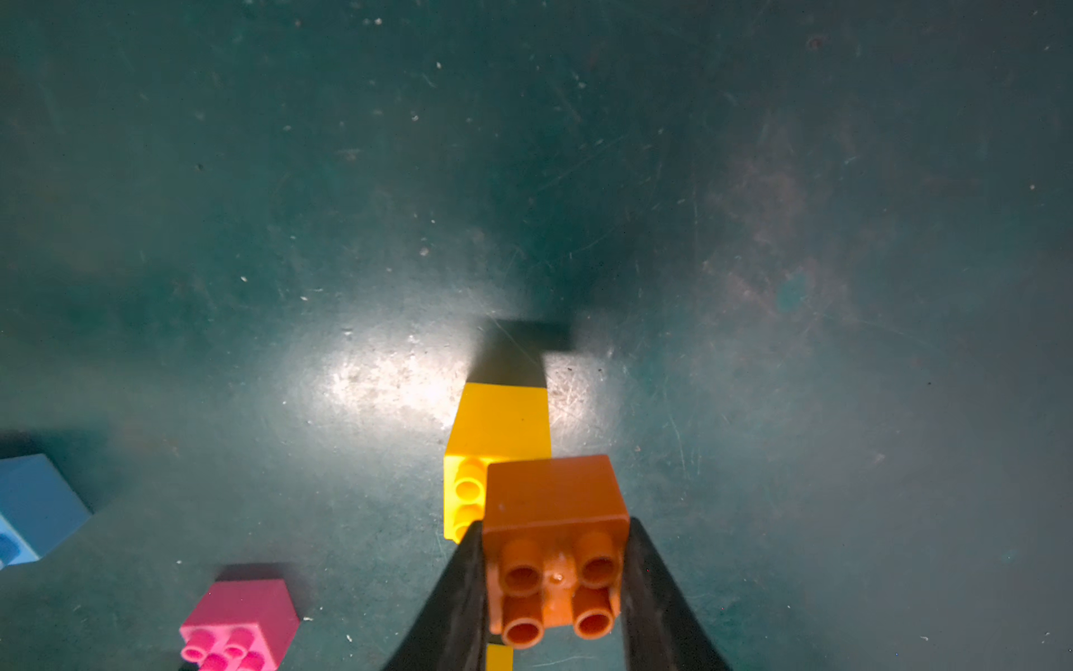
Distance, the pink brick seen at (240, 630) to the yellow brick seen at (501, 429) (mm)? -> around 153 millimetres
The orange square brick seen at (556, 518): how wide (mm)? -> around 28 millimetres
Camera-to-orange square brick seen at (556, 518) range (mm)? -> around 74 millimetres
Can you tell how far the yellow brick seen at (501, 429) is from the camera (mm)? -> around 123 millimetres
